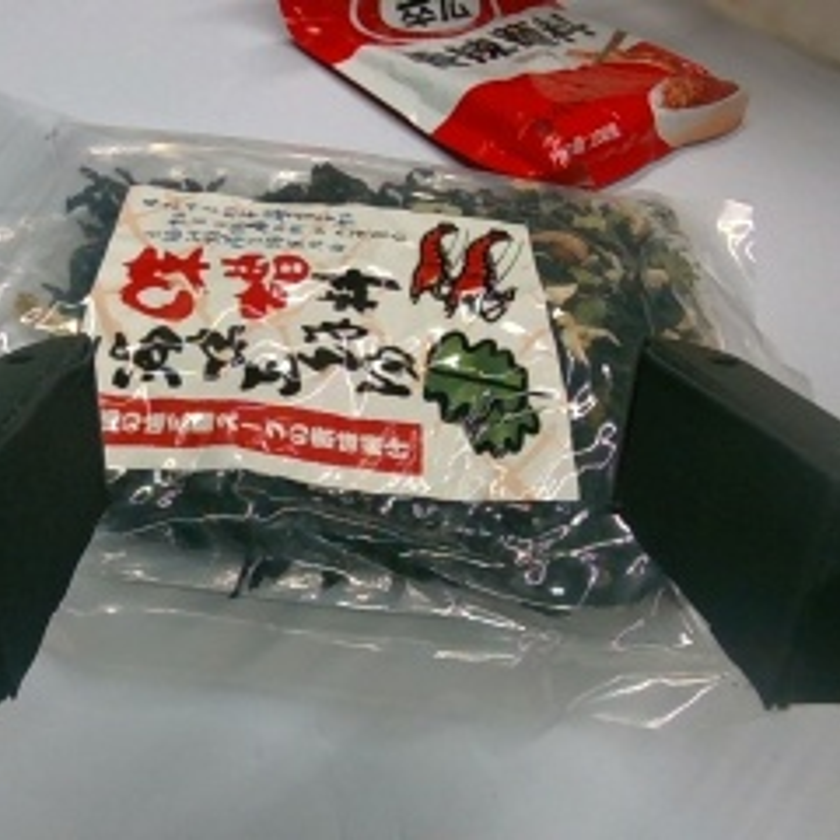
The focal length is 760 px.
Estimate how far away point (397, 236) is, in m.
0.221
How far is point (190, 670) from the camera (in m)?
0.162
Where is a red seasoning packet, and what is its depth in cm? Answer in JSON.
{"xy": [540, 92], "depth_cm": 28.9}
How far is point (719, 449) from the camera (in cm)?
8.8
